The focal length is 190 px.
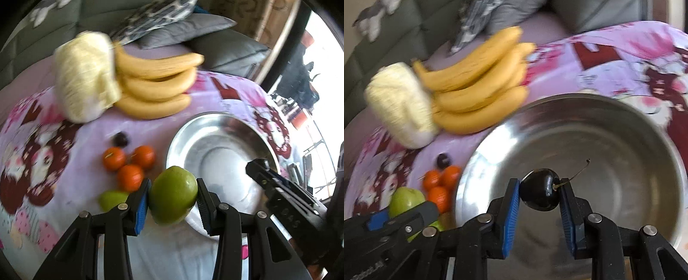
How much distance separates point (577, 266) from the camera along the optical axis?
0.137 metres

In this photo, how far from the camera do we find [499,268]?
0.154 m

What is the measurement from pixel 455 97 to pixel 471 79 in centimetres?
3.7

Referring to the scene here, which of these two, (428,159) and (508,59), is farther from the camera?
(428,159)

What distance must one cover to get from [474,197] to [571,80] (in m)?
0.228

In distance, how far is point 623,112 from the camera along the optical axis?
0.576 feet

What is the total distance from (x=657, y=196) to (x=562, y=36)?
419 mm

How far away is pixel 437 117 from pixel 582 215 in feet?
0.941

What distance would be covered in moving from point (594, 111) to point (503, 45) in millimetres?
167

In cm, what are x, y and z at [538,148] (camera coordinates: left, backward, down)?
(-2.8, -23.1, 1.1)

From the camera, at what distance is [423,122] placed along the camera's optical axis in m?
0.256

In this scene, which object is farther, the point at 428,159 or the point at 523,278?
the point at 428,159

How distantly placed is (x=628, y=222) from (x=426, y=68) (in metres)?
0.356

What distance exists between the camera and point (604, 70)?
0.263m

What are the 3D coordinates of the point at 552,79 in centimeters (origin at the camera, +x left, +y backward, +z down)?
(-6.3, -30.0, -10.4)

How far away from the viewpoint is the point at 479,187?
0.710ft

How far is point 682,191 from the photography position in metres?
0.102

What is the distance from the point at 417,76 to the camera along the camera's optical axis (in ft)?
0.926

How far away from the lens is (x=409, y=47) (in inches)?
37.38

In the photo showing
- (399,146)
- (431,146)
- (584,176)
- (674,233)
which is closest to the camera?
(674,233)

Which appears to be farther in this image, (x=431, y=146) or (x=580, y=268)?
(x=431, y=146)

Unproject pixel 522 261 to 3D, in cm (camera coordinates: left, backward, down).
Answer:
(-0.4, -16.0, 12.4)

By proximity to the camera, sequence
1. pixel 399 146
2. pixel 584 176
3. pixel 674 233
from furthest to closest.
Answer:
pixel 399 146 → pixel 584 176 → pixel 674 233
